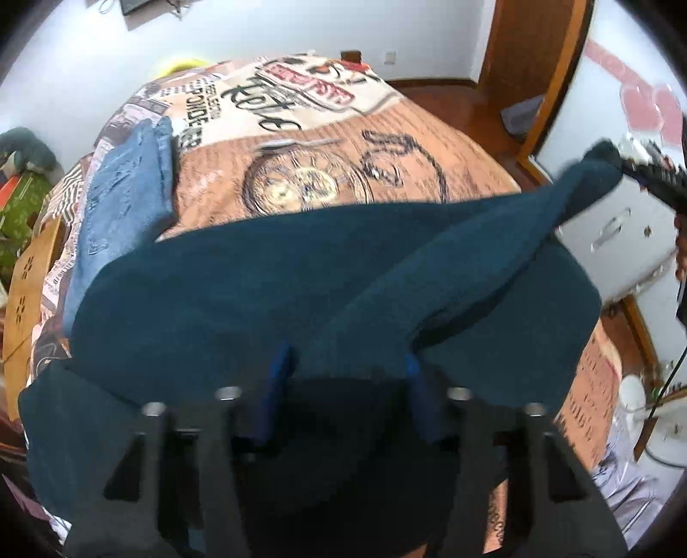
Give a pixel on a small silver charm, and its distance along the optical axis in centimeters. No small silver charm in view, so I can't say.
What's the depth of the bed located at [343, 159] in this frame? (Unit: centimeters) Close to 28.7 cm.
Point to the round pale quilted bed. The camera can't see the round pale quilted bed from here.
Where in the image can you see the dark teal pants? [266, 292]
